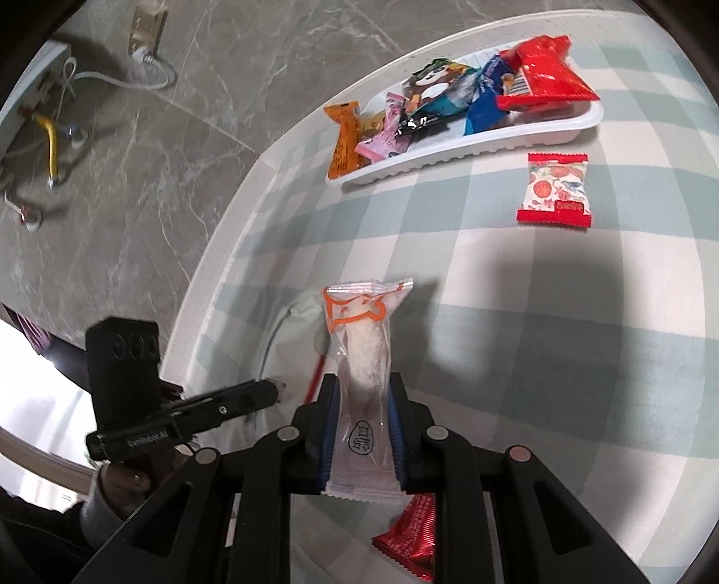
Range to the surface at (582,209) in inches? About 4 inches
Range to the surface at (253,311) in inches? About 14 inches
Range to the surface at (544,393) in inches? About 4 inches
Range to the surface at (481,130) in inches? About 7 inches
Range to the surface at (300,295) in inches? About 11 inches
